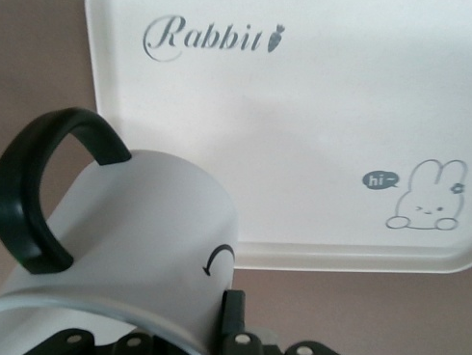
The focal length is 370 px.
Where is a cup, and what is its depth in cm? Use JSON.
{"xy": [132, 252], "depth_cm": 13.1}
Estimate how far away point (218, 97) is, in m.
0.25
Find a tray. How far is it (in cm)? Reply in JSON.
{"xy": [360, 99], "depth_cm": 25.1}
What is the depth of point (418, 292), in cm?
33.8
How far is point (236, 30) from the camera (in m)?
0.23
